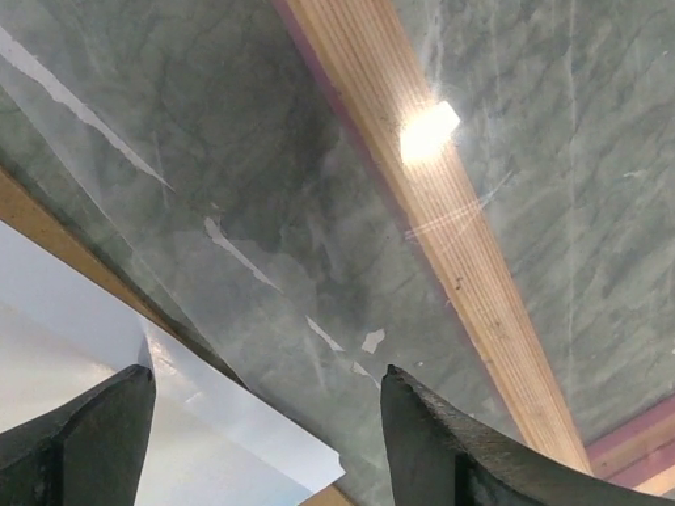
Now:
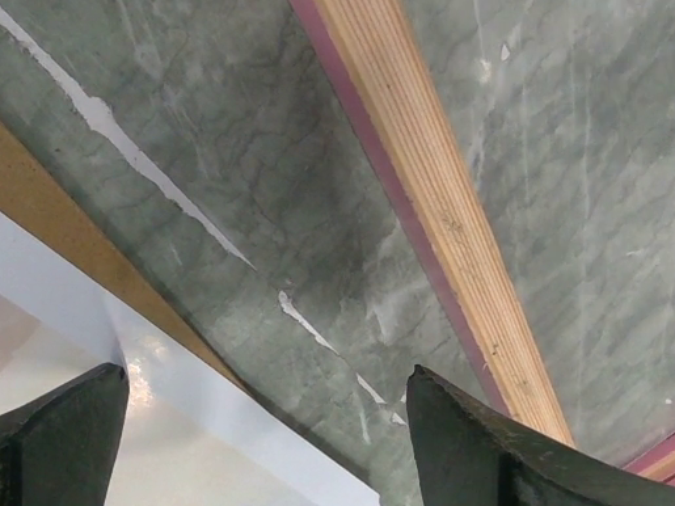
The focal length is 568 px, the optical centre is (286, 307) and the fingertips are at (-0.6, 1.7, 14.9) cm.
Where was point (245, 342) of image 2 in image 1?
[170, 279]
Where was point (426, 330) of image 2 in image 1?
[386, 266]
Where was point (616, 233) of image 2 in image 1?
[611, 150]
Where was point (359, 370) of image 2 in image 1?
[309, 312]
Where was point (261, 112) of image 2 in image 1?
out of view
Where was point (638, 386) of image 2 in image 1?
[640, 333]
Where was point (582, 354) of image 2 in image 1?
[573, 295]
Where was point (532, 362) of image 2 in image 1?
[507, 301]
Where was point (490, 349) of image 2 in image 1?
[453, 282]
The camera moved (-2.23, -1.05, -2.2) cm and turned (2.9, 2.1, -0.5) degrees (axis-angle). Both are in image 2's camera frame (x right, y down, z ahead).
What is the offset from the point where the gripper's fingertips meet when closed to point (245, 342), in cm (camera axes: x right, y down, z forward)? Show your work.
Match in image 1: (170, 279)
Lens distortion: small
With the camera's turn undone = (170, 279) rotated by (-2.9, -2.1, 0.5) degrees = (148, 307)
Parallax in x = 148 - 245 = -97 px
Pixels from centre = 148 - 286 = -138 px
Depth = (focal length * move right - pixels from centre * move ahead) / parallax = (568 * (-2.23) - (-138) * (-2.2)) / (-97) = (-1266.64 - 303.6) / (-97) = -1570.24 / (-97) = 16.2 cm
Right of the camera = (x - centre x) * depth / focal length = (245 - 286) * 16.2 / 568 = -1.2 cm
Down from the camera = (y - centre y) * depth / focal length = (342 - 307) * 16.2 / 568 = 1.0 cm
Offset = (right, down, depth) - fingertips = (-1.2, 1.0, 16.2) - (-0.6, 1.7, 14.9) = (-0.6, -0.7, 1.3) cm
Would closing now pinch that exact spot? maybe
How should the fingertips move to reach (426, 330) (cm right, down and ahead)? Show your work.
Match in image 1: (386, 266)
Lens distortion: small
With the camera's turn undone = (386, 266) rotated by (-2.9, -2.1, 0.5) degrees = (365, 296)
Parallax in x = 365 - 426 = -61 px
Pixels from centre = 365 - 286 = 79 px
Depth = (focal length * move right - pixels from centre * move ahead) / parallax = (568 * (-2.23) - 79 * (-2.2)) / (-61) = (-1266.64 - (-173.8)) / (-61) = -1092.84 / (-61) = 17.9 cm
Right of the camera = (x - centre x) * depth / focal length = (426 - 286) * 17.9 / 568 = 4.4 cm
Down from the camera = (y - centre y) * depth / focal length = (330 - 307) * 17.9 / 568 = 0.7 cm
Offset = (right, down, depth) - fingertips = (4.4, 0.7, 17.9) - (-0.6, 1.7, 14.9) = (5.0, -1.0, 3.0) cm
Would closing now pinch that exact spot? no
